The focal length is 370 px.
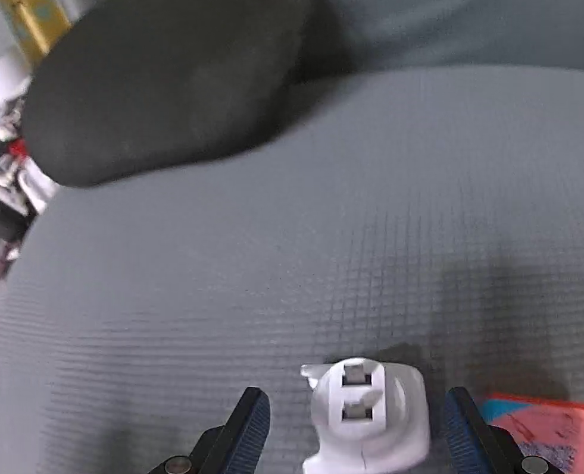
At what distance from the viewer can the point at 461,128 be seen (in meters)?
0.268

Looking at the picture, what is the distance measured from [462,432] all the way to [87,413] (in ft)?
0.686

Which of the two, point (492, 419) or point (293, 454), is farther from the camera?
point (293, 454)

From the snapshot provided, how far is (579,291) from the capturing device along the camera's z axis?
15.0cm

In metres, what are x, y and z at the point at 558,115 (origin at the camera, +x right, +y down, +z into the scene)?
(0.233, -0.125, 0.260)

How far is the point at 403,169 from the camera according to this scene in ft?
0.810

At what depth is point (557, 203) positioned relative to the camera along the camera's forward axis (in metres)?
0.193

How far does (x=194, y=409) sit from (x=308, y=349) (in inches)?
2.62

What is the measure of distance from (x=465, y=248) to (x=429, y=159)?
8.8 cm

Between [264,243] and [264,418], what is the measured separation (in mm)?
143

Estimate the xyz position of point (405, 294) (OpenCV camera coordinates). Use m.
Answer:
(0.058, 0.029, 0.179)

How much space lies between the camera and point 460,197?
0.216 meters

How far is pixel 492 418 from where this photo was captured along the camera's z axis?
10.5 cm

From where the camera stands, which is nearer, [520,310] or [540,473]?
[540,473]

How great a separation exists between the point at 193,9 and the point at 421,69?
24.7 cm

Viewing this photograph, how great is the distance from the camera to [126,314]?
226mm

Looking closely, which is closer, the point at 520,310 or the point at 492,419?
the point at 492,419

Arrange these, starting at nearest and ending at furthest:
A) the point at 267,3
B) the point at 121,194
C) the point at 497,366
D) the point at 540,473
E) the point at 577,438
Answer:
the point at 540,473 → the point at 577,438 → the point at 497,366 → the point at 267,3 → the point at 121,194

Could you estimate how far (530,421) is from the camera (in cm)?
9.7

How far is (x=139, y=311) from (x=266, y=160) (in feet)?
0.502

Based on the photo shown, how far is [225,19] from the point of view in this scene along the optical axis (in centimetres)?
27.4

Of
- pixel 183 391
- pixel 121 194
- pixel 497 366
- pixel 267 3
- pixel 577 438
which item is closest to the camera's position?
pixel 577 438

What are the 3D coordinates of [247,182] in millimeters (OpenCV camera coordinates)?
(-35, -42, 283)
